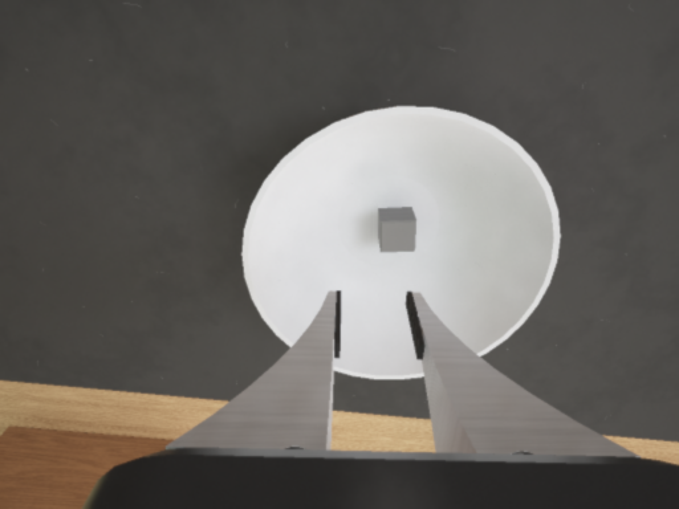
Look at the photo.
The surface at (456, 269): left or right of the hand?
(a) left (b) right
b
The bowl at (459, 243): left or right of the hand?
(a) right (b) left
a
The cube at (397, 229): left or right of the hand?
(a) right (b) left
a
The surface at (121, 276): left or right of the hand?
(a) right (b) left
b
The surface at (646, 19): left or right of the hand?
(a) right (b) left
a
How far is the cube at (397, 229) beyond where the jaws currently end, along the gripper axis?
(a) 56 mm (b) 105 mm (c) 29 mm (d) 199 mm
b
